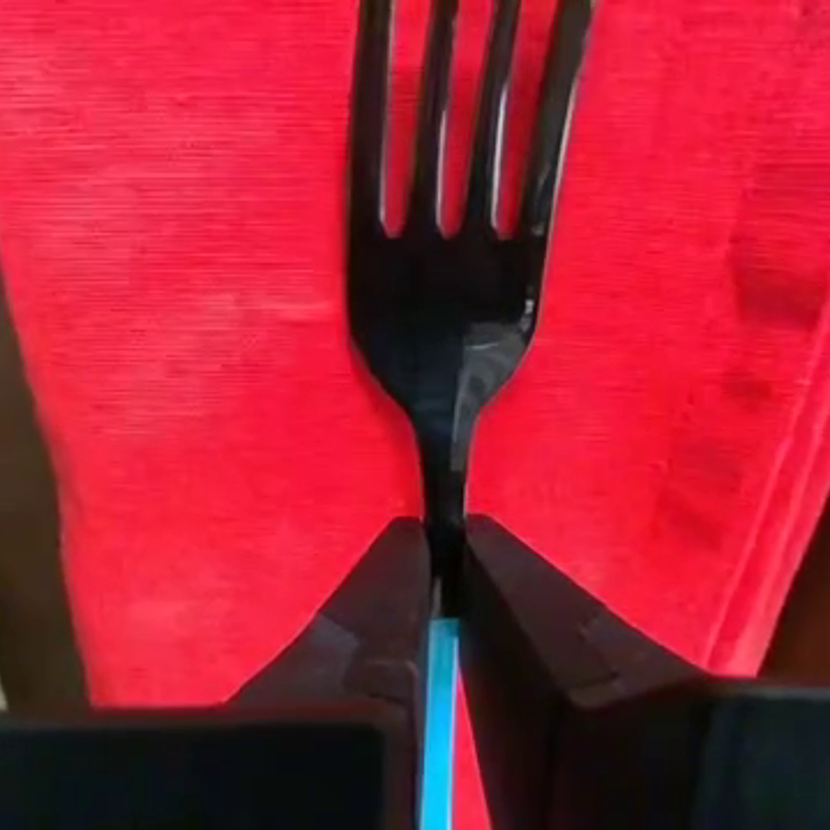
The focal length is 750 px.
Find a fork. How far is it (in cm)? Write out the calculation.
Position in the image: (439, 289)
Edge pixels: (348, 290), (538, 310)
Span in the image = √((538 - 348)² + (310 - 290)²) = 191 px
Physical span ≈ 2.4 cm
Depth = focal length × physical span / span in the image = 750 × 2.4 / 191 = 9.4 cm
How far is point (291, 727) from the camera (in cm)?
3.4
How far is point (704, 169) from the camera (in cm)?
8.9
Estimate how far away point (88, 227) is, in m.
0.10
